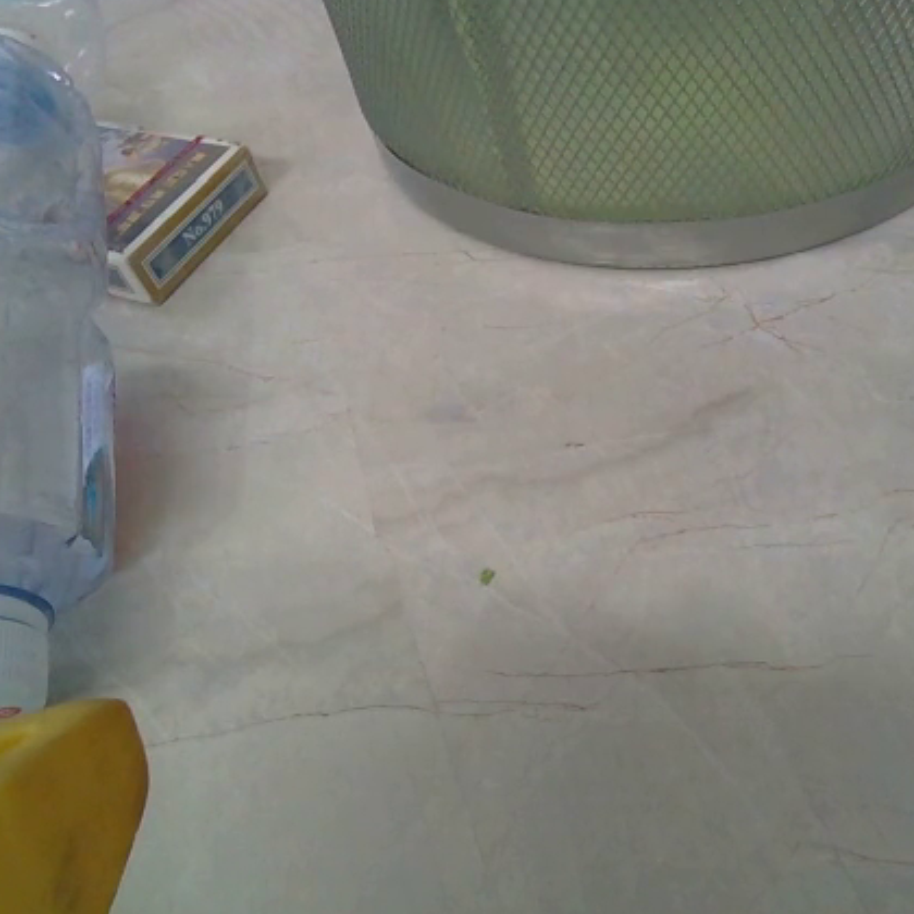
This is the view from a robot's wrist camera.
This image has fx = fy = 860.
> From the gripper, is the small printed box at 181,212 toward the right or left edge of the image?
Left
> is the bin at 693,48 within 0.3 m of the gripper fingertips, measured straight-line? Return a boolean.
True
> In the camera image, is the bin at 693,48 up or down from the small printed box at 181,212?
Up
